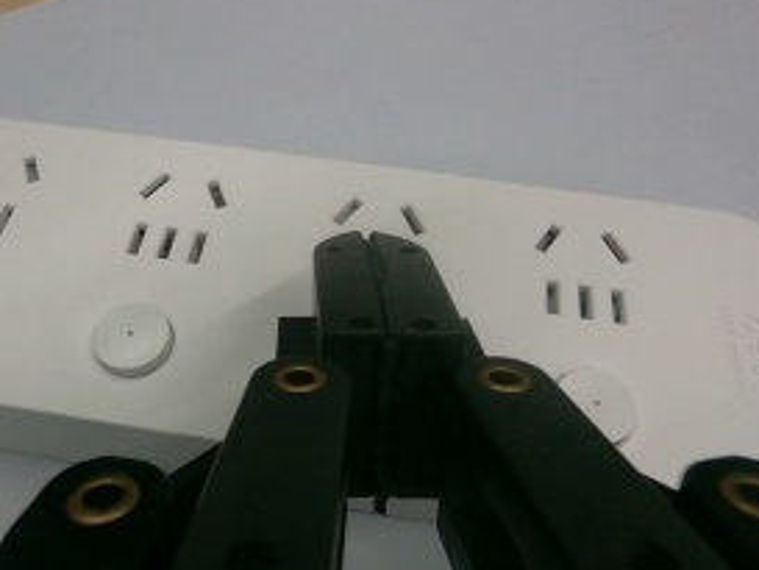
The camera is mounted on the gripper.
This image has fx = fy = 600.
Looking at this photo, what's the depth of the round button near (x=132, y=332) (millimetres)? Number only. 111
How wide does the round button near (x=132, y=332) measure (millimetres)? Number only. 14
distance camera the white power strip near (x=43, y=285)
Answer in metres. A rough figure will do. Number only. 0.12
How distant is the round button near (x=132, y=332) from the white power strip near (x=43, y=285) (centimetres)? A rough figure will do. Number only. 2
